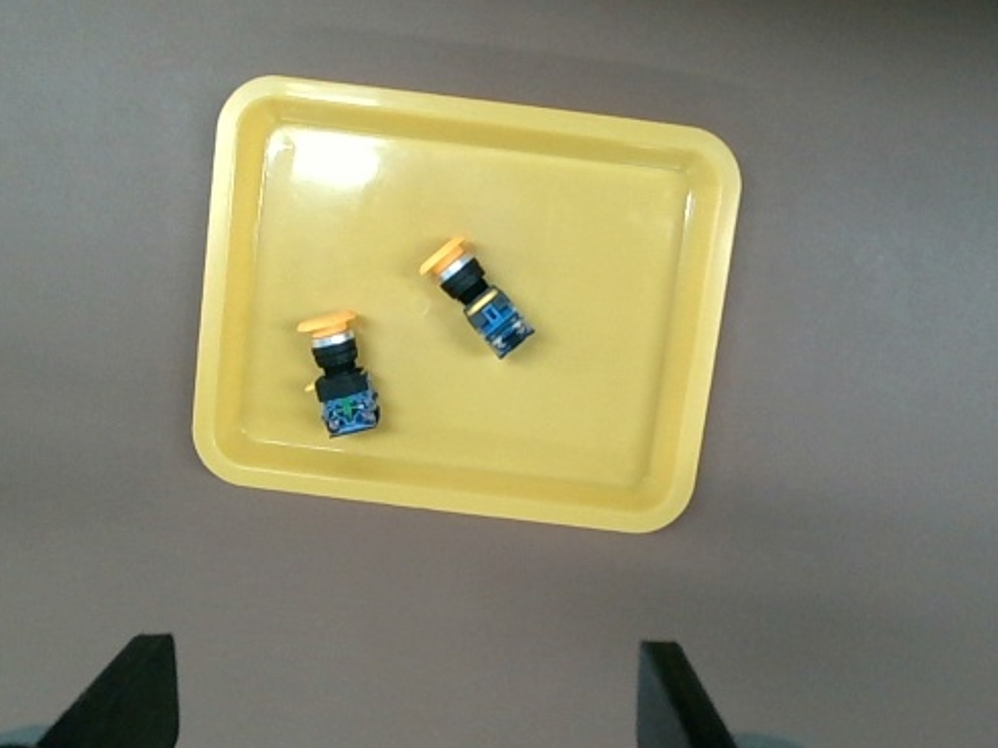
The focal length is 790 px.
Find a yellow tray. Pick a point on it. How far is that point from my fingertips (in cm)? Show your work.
Where the fingertips would meet: pixel (414, 657), depth ≈ 16.4 cm
Yellow tray: pixel (594, 216), depth ≈ 52.7 cm
Forward = object depth - fingertip depth = 52.7 - 16.4 = 36.3 cm
Right of the fingertips ≈ 9.6 cm
Down from the fingertips ≈ -16.3 cm
Total distance = √(forward² + right² + down²) = √(36.3² + 9.6² + (-16.3)²) = 40.9 cm
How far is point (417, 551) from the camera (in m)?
0.556
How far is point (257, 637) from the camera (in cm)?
56.4
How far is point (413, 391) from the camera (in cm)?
54.3
